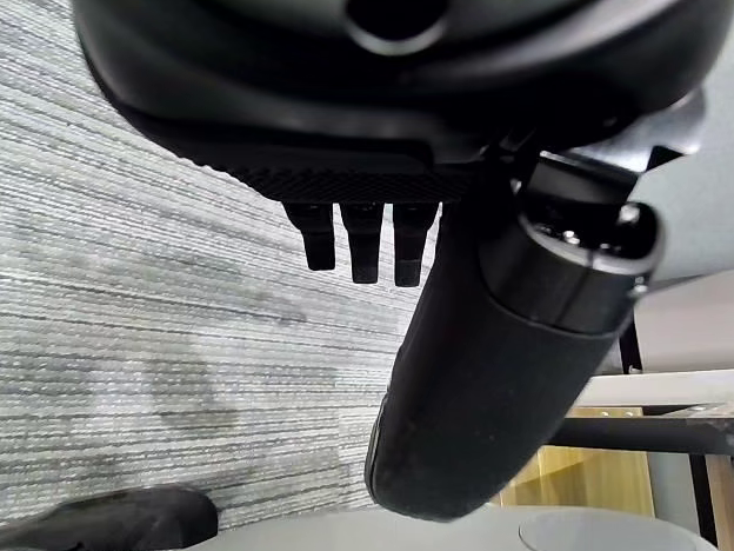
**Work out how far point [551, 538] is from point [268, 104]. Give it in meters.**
0.157 meters.

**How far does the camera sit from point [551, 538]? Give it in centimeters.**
11.9 centimeters.

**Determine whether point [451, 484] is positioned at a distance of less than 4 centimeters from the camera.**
Nope.

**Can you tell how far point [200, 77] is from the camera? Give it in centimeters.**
4.9 centimeters.

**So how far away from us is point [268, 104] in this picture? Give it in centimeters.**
5.0 centimeters.

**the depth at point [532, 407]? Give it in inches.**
2.4 inches.

